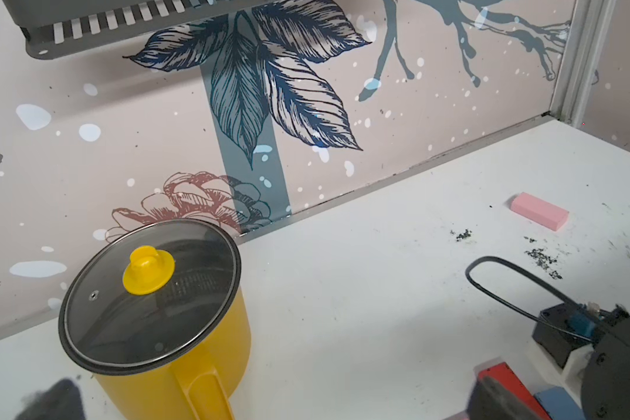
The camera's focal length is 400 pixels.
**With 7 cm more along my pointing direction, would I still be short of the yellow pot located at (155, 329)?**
Yes.

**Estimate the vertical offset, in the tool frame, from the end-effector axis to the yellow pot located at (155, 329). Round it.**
17 cm down.

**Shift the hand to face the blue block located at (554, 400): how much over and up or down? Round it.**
25 cm to the right and 24 cm down.

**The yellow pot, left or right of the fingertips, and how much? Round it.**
10 cm to the left.

